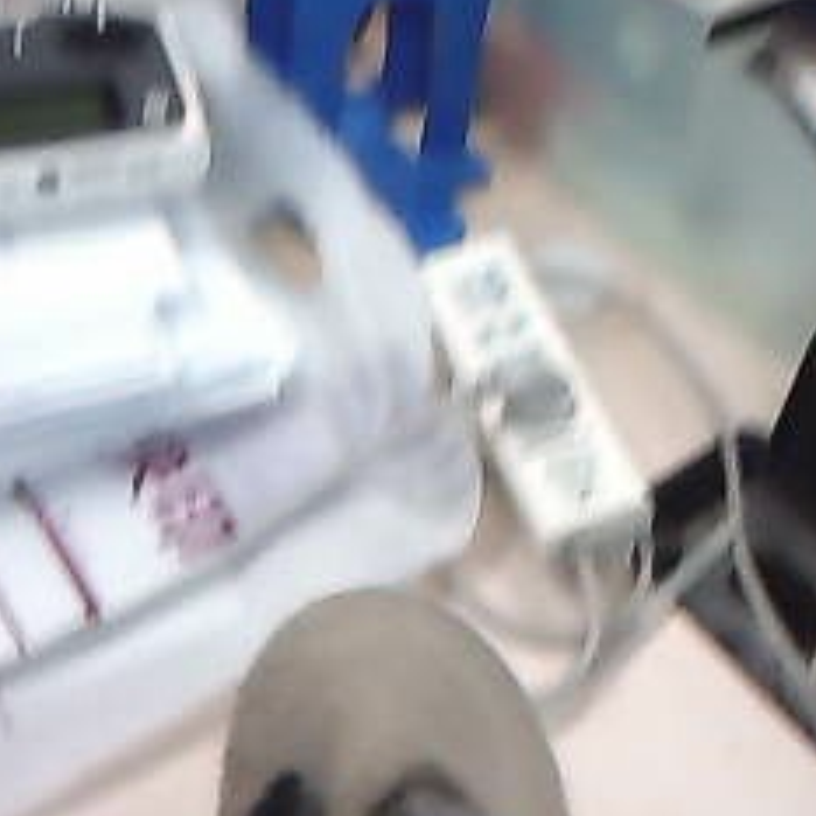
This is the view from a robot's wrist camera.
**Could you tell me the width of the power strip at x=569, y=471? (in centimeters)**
6.0 centimeters.

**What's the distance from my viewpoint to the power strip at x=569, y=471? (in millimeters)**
764 millimeters.

